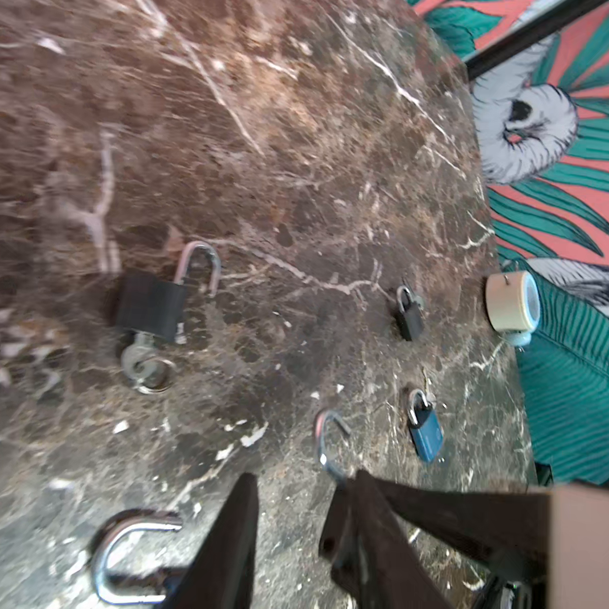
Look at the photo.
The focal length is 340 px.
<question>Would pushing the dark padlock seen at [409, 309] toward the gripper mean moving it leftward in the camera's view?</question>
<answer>yes</answer>
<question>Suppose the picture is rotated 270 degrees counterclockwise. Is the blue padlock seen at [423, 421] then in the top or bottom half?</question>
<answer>bottom</answer>
